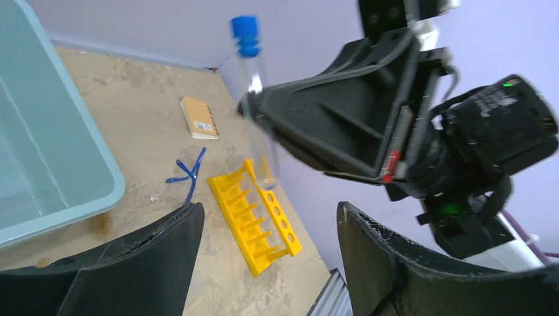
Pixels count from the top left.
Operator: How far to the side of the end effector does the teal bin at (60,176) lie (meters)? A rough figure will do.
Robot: It comes to 0.27 m left.
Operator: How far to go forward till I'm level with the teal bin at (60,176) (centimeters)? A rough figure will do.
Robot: Roughly 14 cm ahead of the tips.
